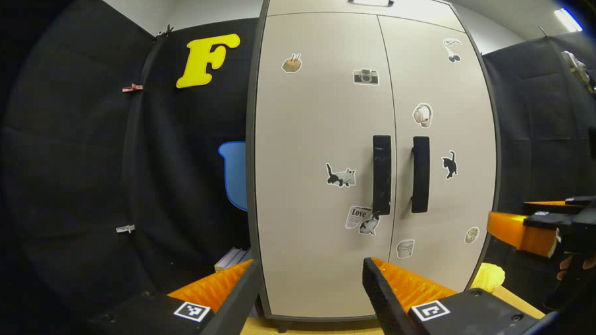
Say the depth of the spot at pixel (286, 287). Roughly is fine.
Roughly 39 cm.

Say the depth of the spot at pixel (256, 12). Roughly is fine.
Roughly 76 cm.

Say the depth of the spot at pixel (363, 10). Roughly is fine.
Roughly 33 cm.

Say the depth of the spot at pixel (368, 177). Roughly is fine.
Roughly 35 cm.

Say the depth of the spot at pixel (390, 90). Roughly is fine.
Roughly 34 cm.

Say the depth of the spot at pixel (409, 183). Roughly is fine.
Roughly 34 cm.

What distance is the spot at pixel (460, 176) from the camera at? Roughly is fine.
Roughly 32 cm.

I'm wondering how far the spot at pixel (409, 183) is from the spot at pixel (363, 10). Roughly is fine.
Roughly 44 cm.

